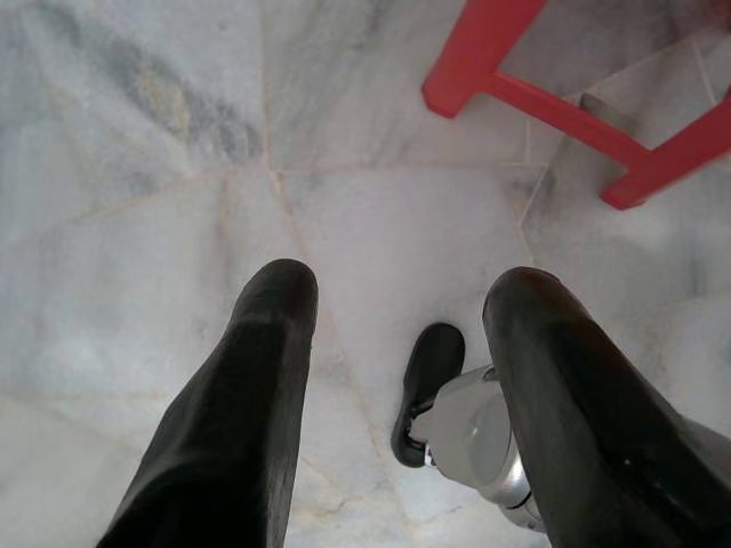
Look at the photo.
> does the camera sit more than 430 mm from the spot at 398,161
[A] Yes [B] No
[A]
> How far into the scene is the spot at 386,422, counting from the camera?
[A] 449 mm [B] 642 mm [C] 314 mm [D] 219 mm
[B]
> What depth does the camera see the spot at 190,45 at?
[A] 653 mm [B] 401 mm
[A]
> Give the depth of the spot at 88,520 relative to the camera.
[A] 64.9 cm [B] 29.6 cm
[A]
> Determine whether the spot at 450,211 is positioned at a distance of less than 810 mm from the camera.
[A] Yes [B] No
[A]
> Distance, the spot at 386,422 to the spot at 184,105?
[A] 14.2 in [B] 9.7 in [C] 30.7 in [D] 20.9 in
[D]
